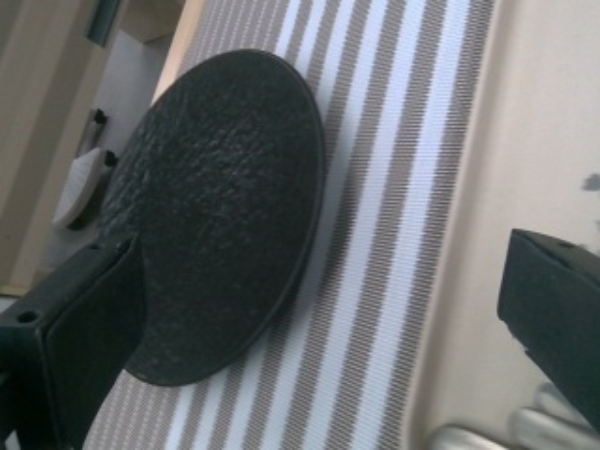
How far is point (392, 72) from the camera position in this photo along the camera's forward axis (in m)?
0.21

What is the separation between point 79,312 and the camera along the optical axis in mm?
65

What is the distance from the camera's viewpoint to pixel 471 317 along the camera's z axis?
0.15 metres

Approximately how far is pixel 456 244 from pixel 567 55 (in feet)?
0.27

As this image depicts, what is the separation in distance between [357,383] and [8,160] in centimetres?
123.2

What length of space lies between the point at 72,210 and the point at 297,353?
5.570 feet

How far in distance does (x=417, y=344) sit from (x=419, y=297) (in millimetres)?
18

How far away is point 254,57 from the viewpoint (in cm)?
23.9

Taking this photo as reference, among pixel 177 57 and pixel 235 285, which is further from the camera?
pixel 177 57

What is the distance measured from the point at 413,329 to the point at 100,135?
194.9cm

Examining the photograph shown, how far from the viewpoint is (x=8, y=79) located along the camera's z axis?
103.7cm

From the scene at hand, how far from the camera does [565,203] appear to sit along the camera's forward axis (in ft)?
0.47

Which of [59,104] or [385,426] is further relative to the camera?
[59,104]

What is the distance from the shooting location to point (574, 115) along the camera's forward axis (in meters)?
0.15

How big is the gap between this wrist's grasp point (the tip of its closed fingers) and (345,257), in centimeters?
8.2

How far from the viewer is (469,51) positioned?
0.18m

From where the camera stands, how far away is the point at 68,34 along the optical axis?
1.14 m

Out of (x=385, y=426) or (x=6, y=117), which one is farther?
(x=6, y=117)

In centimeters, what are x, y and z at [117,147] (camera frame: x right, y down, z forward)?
(-77.6, -33.1, 167.7)

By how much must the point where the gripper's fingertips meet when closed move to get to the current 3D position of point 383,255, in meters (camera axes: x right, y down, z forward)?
(0.032, 0.007, 0.069)

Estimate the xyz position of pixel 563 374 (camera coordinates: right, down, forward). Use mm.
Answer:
(48, 27, 77)

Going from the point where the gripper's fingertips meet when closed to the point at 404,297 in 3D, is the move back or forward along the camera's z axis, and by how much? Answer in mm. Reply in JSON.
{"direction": "forward", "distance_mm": 58}

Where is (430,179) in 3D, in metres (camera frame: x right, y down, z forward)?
(0.056, -0.020, 0.179)

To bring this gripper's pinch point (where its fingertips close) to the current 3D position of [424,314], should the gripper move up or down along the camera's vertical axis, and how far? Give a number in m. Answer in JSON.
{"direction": "down", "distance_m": 0.029}

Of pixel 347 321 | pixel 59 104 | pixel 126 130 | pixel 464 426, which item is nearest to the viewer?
pixel 464 426

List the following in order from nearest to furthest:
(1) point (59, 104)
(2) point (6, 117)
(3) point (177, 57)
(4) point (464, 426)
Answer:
(4) point (464, 426)
(3) point (177, 57)
(2) point (6, 117)
(1) point (59, 104)

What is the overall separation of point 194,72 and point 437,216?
7.69 inches
